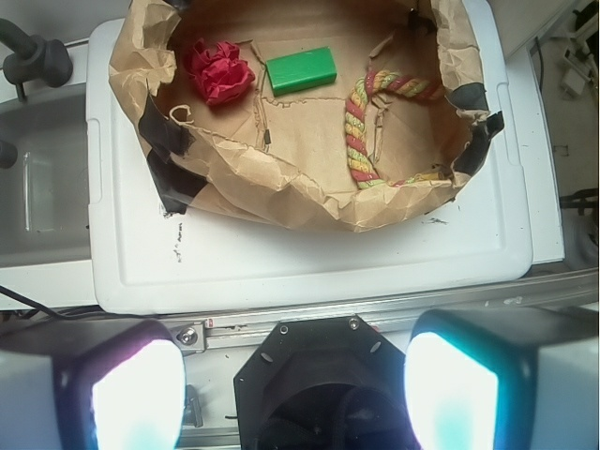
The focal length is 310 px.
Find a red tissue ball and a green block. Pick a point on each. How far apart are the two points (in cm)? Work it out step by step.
Red tissue ball: at (217, 69), depth ≈ 25.6 cm
Green block: at (300, 69), depth ≈ 28.3 cm
Gap in the image plane ≈ 7.2 cm
Depth gap = 28.3 − 25.6 = 2.7 cm
Straight-line distance = √(gap in the image plane² + depth gap²) = √(7.2² + 2.7²) = 7.7 cm
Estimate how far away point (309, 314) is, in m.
0.281
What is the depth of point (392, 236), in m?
0.284
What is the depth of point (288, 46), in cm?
29.5
